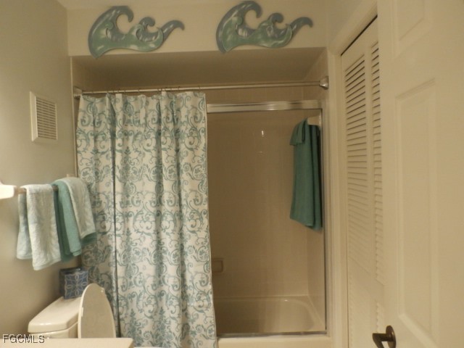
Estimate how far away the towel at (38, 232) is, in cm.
151.4
